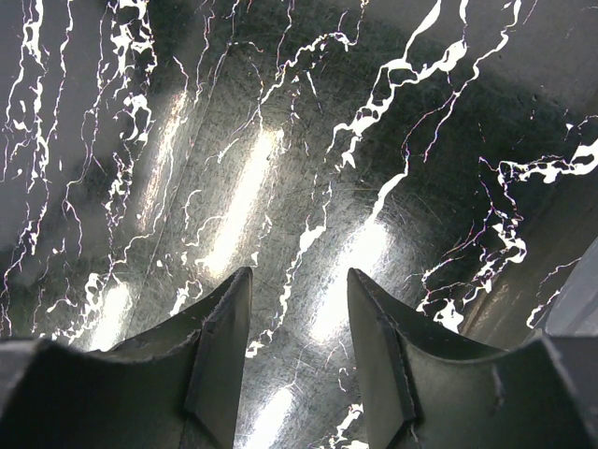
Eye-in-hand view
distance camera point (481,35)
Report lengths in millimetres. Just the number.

231

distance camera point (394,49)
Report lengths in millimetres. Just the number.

248

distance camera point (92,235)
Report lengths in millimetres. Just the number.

370

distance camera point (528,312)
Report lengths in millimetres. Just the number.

257

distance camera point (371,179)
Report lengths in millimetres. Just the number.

272

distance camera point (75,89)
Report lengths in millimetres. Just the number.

338

